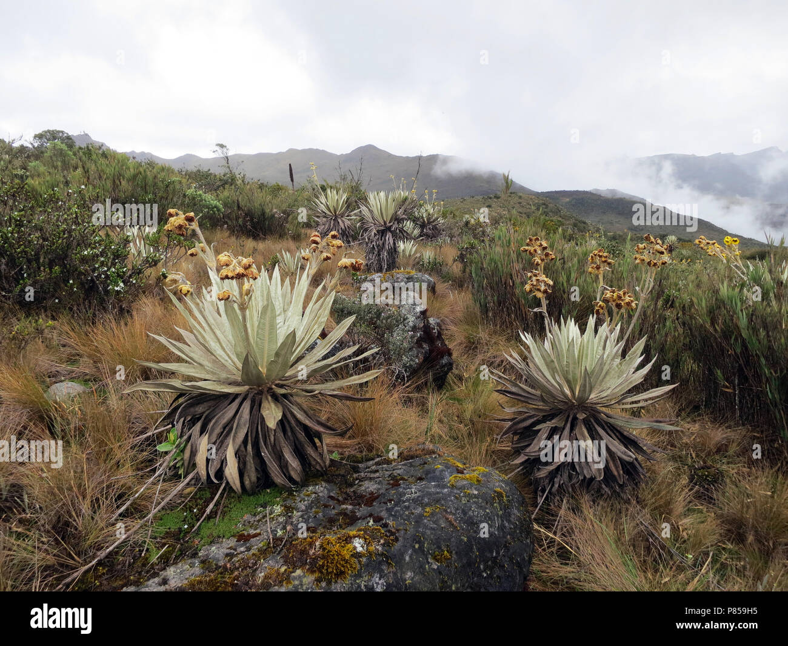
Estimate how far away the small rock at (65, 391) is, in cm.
264.3
